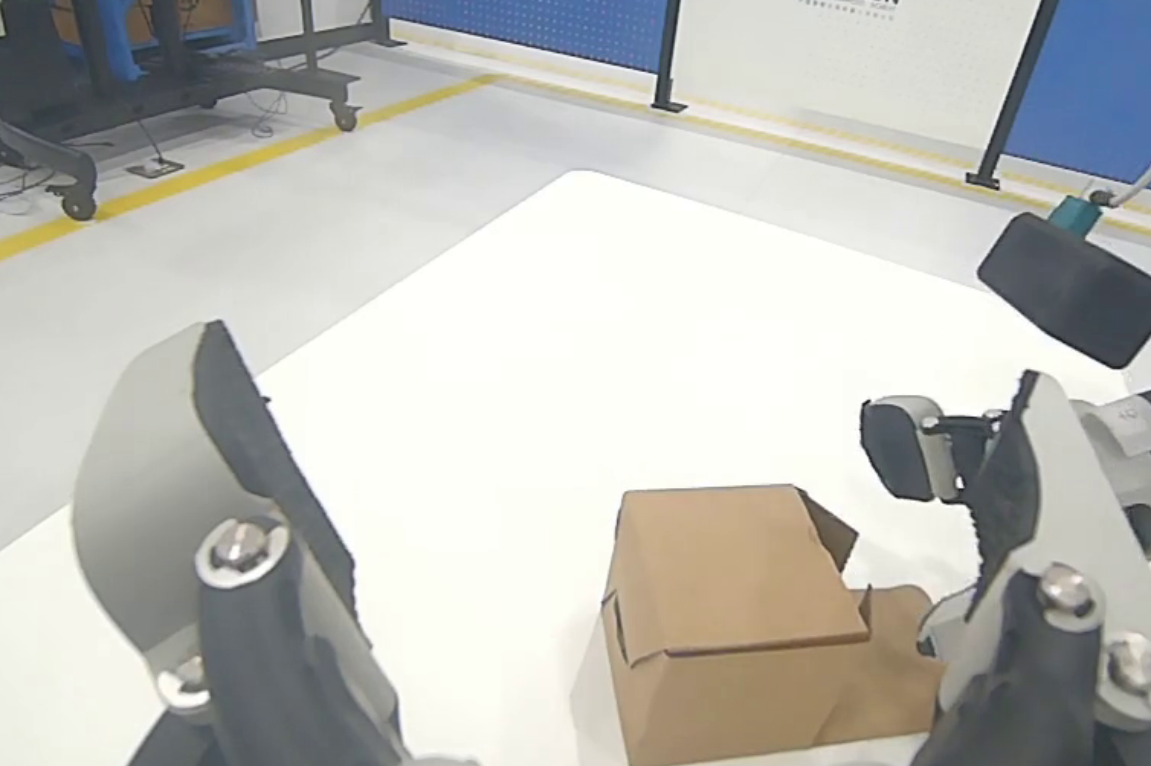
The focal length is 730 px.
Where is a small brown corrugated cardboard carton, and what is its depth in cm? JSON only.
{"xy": [739, 643], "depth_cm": 26.0}
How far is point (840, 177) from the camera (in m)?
2.832
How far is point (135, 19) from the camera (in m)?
2.417
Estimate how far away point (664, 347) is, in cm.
56.5
